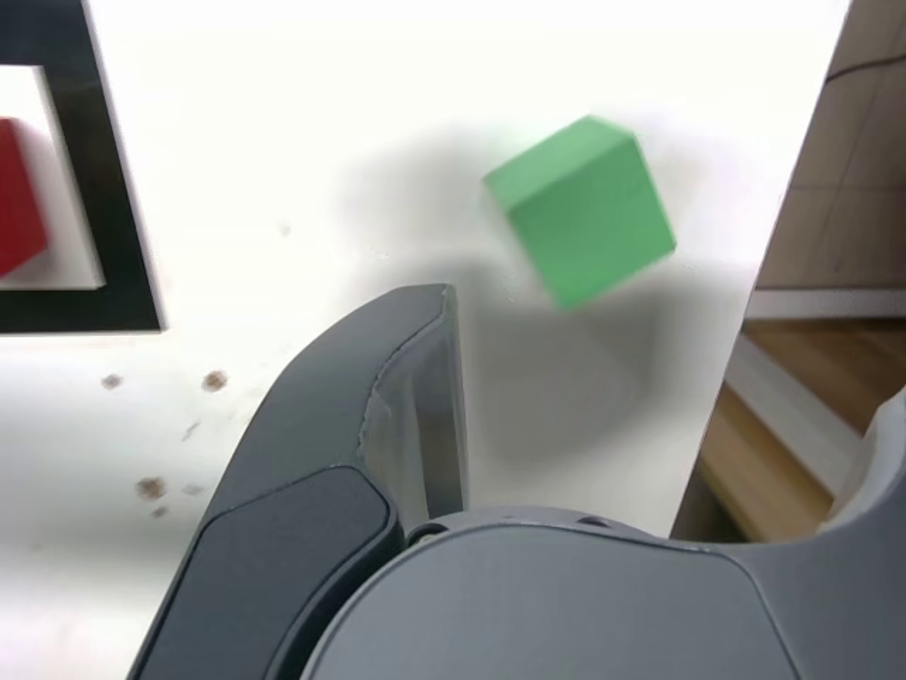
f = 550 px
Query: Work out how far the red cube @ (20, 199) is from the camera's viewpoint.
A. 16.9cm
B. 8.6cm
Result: A
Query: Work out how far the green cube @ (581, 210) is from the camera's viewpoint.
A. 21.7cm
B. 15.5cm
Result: B
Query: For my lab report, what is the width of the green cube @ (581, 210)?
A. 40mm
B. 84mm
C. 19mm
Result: A
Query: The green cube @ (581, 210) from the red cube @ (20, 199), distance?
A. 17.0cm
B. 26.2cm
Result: A
